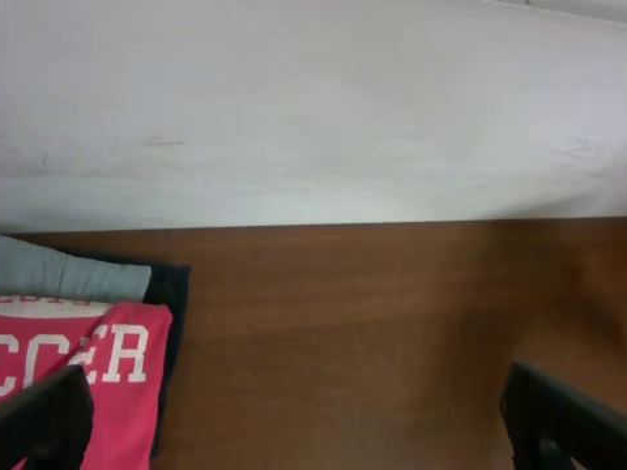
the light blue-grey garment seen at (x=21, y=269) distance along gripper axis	27 cm
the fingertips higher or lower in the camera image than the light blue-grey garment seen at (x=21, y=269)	lower
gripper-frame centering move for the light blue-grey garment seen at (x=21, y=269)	left by 26 cm, down by 13 cm
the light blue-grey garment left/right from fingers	left by 26 cm
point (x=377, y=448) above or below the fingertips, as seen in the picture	below
